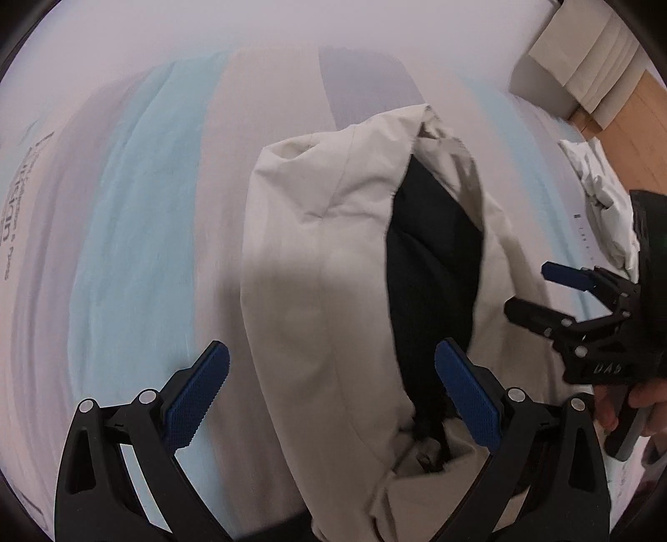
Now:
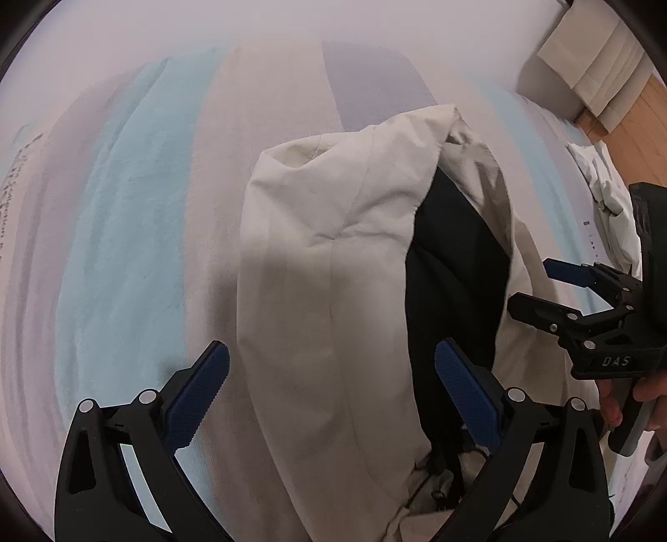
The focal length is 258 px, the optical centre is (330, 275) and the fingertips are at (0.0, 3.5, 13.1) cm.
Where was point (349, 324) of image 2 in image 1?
[335, 290]
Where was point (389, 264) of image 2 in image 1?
[369, 240]
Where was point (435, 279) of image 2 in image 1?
[416, 259]
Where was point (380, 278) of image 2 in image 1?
[362, 252]
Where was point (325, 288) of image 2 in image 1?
[314, 258]
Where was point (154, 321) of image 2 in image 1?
[166, 295]
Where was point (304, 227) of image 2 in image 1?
[297, 206]
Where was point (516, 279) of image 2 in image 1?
[490, 257]
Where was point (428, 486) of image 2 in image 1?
[414, 452]
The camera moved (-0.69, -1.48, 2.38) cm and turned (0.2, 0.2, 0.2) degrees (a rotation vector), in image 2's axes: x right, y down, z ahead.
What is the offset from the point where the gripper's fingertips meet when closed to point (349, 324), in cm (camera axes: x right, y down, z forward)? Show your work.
Same point in image 1: (335, 290)
Lens distortion: small
Without the rotation = (335, 290) rotated by (-0.2, -0.2, -0.2) degrees = (334, 291)
Disparity in y = 291 - 324 = -33 px
Pixels from centre = 291 - 275 = 16 px
Depth = (focal length * move down - pixels from centre * move ahead) / disparity = (258 * (-1.48) - 16 * 2.38) / (-33) = (-381.84 - 38.08) / (-33) = -419.92 / (-33) = 12.7 cm
Right of the camera = (x - centre x) * depth / focal length = (349 - 330) * 12.7 / 258 = 0.9 cm
Down from the camera = (y - centre y) * depth / focal length = (324 - 275) * 12.7 / 258 = 2.4 cm
From the fingertips = (right, down, depth) - fingertips = (0.9, 2.4, 12.7) - (0.0, 3.5, 13.1) = (0.9, -1.1, -0.4) cm
Between the fingers? maybe
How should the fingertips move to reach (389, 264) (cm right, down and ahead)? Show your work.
Same point in image 1: (369, 240)
Lens distortion: small
Without the rotation = (369, 240) rotated by (-0.2, -0.2, -0.2) degrees = (368, 241)
Disparity in y = 241 - 264 = -23 px
Pixels from centre = 241 - 275 = -34 px
Depth = (focal length * move down - pixels from centre * move ahead) / disparity = (258 * (-1.48) - (-34) * 2.38) / (-23) = (-381.84 - (-80.92)) / (-23) = -300.92 / (-23) = 13.1 cm
Right of the camera = (x - centre x) * depth / focal length = (389 - 330) * 13.1 / 258 = 3.0 cm
Down from the camera = (y - centre y) * depth / focal length = (264 - 275) * 13.1 / 258 = -0.6 cm
From the fingertips = (right, down, depth) - fingertips = (3.0, -0.6, 13.1) - (0.0, 3.5, 13.1) = (3.0, -4.1, 0.0) cm
Between the fingers? no
